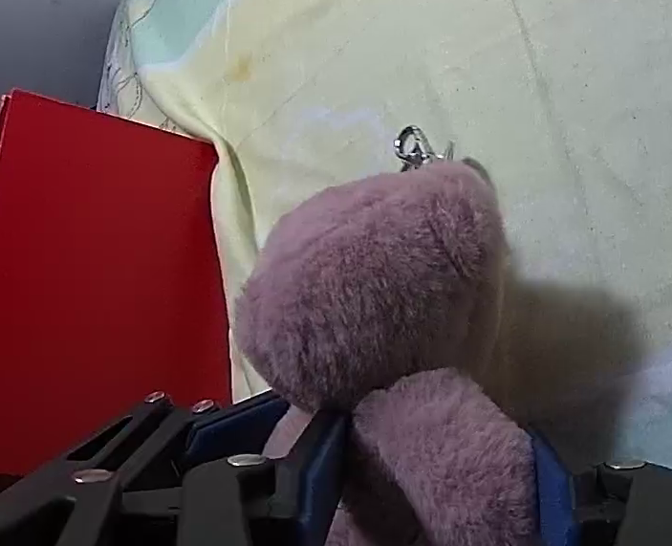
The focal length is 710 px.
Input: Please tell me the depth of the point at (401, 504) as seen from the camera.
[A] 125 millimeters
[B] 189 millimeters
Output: [A] 125 millimeters
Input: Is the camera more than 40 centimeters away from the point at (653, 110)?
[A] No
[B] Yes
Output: [A] No
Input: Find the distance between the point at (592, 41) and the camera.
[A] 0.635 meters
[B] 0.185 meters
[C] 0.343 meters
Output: [B] 0.185 meters
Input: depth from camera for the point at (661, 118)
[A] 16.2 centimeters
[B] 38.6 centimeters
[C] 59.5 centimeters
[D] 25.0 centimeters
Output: [A] 16.2 centimeters
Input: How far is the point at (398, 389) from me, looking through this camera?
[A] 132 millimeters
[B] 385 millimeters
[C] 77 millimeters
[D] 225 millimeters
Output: [A] 132 millimeters
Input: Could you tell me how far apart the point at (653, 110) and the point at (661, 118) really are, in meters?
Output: 0.004 meters
